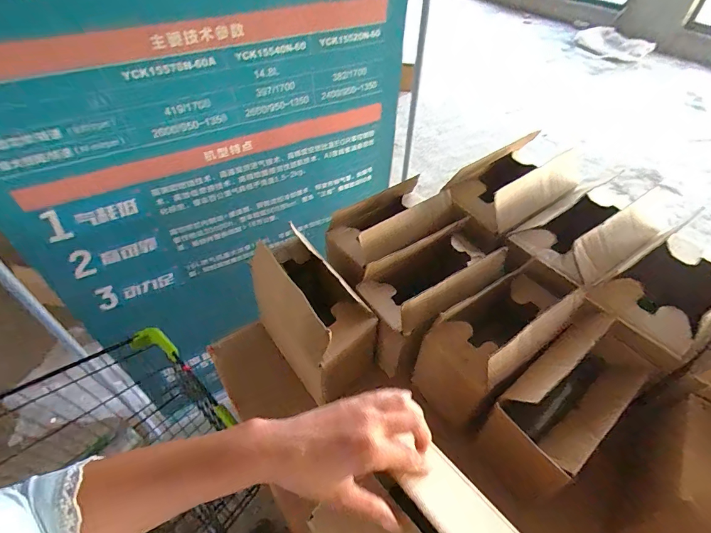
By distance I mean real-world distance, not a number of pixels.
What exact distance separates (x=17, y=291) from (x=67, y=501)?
0.623 meters

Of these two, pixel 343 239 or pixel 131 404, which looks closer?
pixel 343 239

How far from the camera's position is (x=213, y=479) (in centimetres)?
29.7

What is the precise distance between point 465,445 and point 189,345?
29.90 inches

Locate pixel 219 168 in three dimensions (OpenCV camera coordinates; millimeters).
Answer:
(-269, -195, 758)

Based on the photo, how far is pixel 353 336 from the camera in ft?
1.613

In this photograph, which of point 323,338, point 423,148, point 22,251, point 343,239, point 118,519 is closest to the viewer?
point 118,519

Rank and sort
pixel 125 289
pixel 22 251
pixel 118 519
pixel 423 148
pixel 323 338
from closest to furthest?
pixel 118 519 < pixel 323 338 < pixel 22 251 < pixel 125 289 < pixel 423 148

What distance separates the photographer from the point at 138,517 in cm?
30.0

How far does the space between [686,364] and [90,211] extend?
0.954 metres

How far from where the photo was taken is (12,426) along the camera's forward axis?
0.640 meters

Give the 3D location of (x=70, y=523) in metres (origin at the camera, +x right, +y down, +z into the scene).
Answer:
(-0.214, 0.194, 0.287)

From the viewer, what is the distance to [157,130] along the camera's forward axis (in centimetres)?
66.1

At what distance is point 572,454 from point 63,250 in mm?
886

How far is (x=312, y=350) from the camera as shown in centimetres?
45.9

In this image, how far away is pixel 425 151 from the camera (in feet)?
8.498

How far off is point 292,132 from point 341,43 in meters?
0.190

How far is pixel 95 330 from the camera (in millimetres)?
873

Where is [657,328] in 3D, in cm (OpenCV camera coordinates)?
(38.4, 7.9, 48.5)

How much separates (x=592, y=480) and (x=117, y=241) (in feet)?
2.867

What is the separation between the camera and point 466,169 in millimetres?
621

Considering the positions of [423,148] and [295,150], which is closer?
[295,150]
